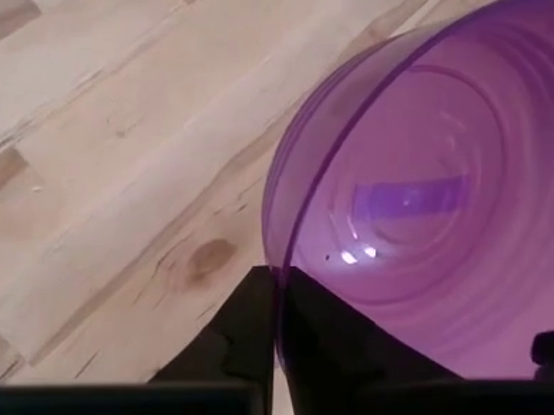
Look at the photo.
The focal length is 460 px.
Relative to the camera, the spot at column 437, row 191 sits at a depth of 14.5 cm.
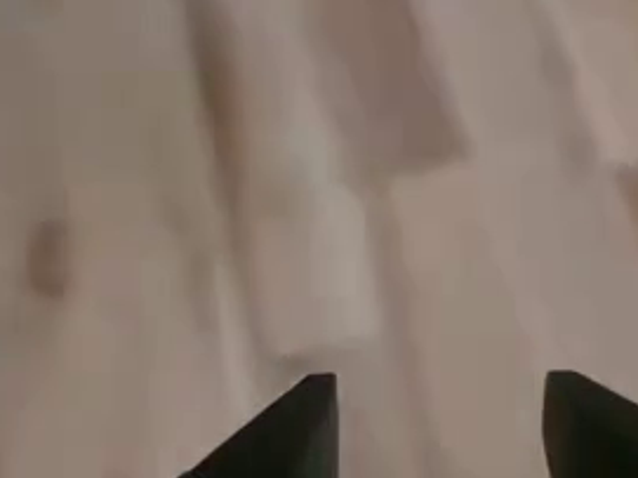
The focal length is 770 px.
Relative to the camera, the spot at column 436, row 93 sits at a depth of 27.5 cm.
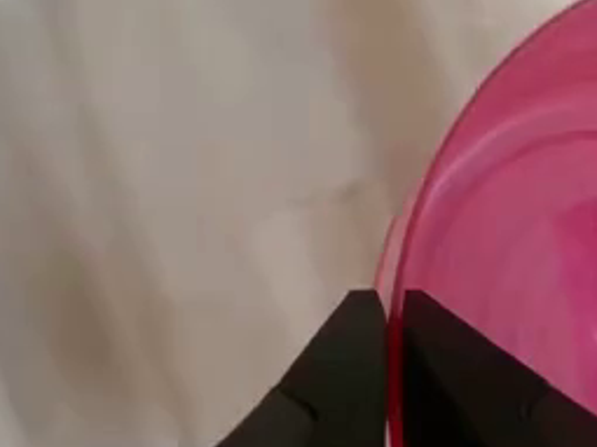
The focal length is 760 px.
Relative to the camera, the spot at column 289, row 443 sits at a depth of 6.4 cm.
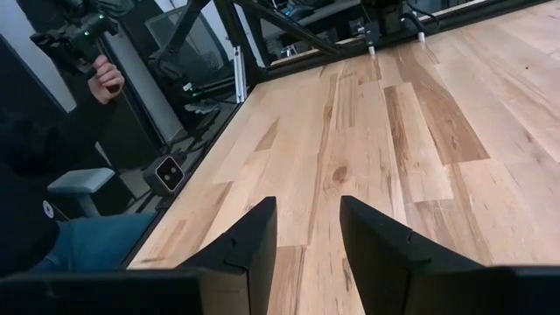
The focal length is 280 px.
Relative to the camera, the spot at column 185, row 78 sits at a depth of 88.0 cm.
